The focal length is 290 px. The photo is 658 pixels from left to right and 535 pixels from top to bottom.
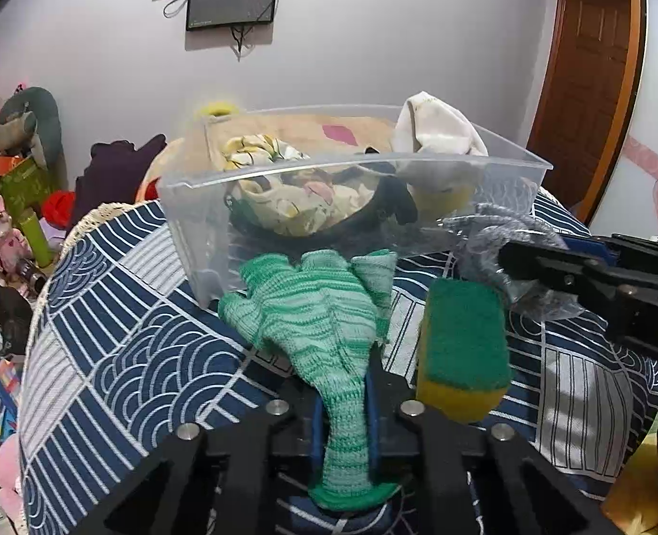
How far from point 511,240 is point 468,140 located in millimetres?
86

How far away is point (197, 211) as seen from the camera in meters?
0.121

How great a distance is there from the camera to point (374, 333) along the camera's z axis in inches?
4.33

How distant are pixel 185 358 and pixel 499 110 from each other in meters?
2.272

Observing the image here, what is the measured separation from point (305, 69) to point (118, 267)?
4.675 ft

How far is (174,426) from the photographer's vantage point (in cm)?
10.6

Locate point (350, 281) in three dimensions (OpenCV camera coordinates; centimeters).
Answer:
(0.9, 0.6, 12.5)

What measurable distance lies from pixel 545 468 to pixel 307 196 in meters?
0.139

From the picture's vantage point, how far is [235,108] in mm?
1253

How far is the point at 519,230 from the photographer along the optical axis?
0.423ft

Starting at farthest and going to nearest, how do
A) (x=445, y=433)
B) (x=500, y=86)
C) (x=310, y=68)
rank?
(x=500, y=86)
(x=310, y=68)
(x=445, y=433)

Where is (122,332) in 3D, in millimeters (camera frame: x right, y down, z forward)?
(-125, 37, 142)

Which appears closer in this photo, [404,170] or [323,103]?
[404,170]

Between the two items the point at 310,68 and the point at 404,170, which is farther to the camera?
the point at 310,68

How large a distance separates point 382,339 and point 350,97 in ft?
5.155

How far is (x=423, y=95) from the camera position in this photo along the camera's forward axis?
0.611 ft

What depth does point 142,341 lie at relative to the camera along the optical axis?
0.449 feet

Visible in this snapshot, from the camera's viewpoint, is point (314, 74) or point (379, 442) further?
point (314, 74)

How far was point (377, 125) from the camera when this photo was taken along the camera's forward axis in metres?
0.276

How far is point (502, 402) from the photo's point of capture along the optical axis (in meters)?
0.111

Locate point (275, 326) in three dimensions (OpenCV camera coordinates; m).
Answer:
(-0.019, 0.020, 0.100)

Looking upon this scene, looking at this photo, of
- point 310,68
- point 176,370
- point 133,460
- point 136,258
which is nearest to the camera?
point 133,460

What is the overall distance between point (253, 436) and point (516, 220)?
15.2cm
